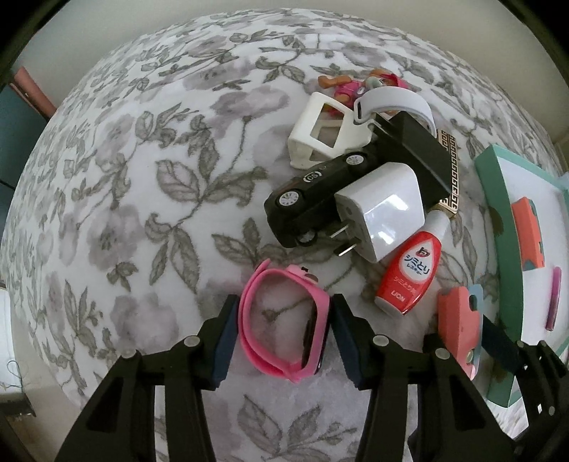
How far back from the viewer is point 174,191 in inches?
5.66

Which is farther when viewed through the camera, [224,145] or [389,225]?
[224,145]

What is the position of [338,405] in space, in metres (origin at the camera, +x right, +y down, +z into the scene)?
(0.034, 0.102, 0.107)

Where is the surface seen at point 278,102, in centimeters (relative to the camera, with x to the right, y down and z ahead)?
(-0.5, -12.0, 15.7)

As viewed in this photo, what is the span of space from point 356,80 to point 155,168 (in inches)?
7.98

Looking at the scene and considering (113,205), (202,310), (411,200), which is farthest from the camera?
(113,205)

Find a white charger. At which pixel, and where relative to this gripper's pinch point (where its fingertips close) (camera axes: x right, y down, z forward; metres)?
(384, 206), offset (0.048, -0.053, -0.035)

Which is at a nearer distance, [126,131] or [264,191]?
[264,191]

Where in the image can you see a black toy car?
(306,203)

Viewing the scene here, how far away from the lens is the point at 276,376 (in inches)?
4.48

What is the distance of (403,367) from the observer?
0.059 m

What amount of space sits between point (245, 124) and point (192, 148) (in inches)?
1.82

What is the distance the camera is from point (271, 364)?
10.8 centimetres

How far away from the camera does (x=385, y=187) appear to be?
0.315 feet

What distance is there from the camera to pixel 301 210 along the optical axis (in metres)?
0.105

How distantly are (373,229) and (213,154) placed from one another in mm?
125

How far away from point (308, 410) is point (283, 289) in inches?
3.22

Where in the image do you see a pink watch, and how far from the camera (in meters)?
(285, 320), 0.121 meters

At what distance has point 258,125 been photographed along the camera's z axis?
0.152 m

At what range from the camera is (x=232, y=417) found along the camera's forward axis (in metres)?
0.107
